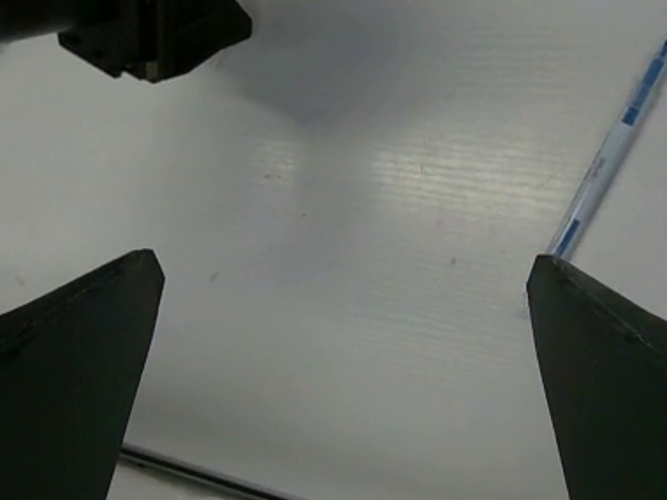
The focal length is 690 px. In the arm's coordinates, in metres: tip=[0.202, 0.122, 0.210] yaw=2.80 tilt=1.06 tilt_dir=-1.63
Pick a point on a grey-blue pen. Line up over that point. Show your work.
Grey-blue pen: at (616, 147)
Going straight down, the gripper lands at: (543, 269)
Offset right in the picture ≈ 0.035 m
Offset up in the picture ≈ 0.055 m
Picture right, in the arm's axes = (cos(yaw), sin(yaw)) = (cos(2.80), sin(2.80)) = (-0.942, 0.335)
Picture up, in the arm's axes = (-sin(yaw), cos(yaw)) = (-0.335, -0.942)
Move = offset right · picture right + offset up · picture up = 0.035 · (-0.942, 0.335) + 0.055 · (-0.335, -0.942) = (-0.051, -0.040) m
Goal = tip + move = (0.202, 0.122) + (-0.051, -0.040) = (0.151, 0.082) m
Distance to move = √((-0.051)² + (-0.040)²) = 0.065 m
Already lined up (within 0.02 m)? 0.065 ≥ 0.02, so no
